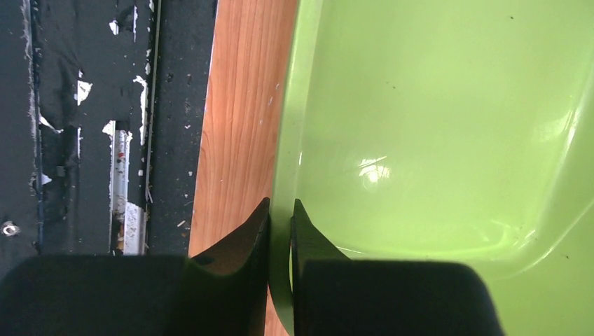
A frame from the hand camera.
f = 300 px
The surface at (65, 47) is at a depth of 18 cm.
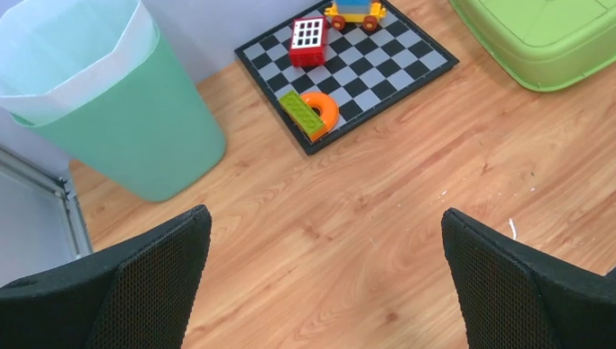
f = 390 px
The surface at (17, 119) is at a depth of 47 cm.
